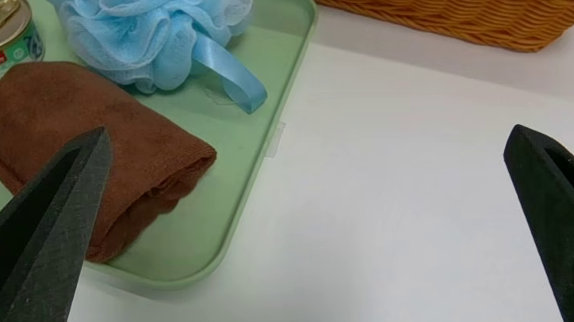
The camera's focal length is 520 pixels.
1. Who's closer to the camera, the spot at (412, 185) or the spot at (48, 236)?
the spot at (48, 236)
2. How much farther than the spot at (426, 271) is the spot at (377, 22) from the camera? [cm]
11.9 cm
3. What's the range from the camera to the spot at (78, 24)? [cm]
29.9 cm
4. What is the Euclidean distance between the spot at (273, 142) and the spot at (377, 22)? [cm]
14.7 cm
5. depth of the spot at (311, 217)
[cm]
31.1 cm
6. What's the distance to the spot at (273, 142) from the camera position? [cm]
34.2 cm
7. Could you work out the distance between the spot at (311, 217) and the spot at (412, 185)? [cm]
6.9 cm
